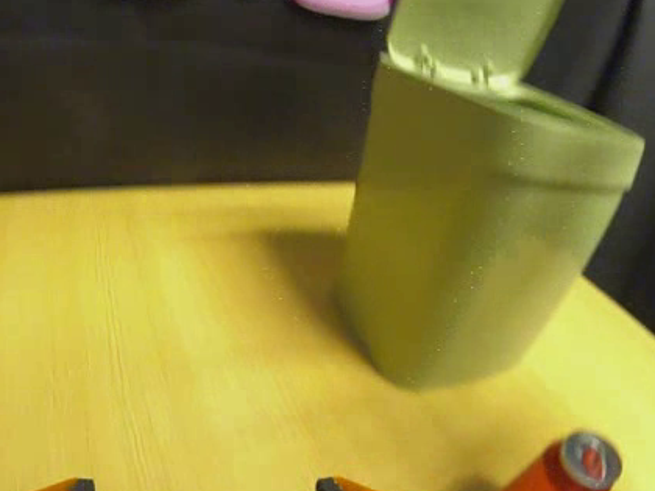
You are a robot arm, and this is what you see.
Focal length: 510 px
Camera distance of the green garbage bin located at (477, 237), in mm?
about 357 millimeters
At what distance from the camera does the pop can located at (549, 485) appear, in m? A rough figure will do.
about 0.26 meters
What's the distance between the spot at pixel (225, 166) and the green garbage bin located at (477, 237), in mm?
about 422 millimeters
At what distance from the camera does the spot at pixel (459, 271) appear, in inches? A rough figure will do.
about 15 inches
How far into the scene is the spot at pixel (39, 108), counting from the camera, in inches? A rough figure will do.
about 20 inches
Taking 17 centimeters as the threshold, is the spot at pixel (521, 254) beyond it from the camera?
yes
